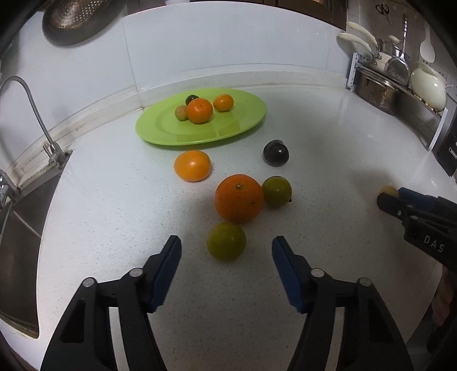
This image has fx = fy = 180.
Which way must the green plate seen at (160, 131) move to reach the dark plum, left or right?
Right

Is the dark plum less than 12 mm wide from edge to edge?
No

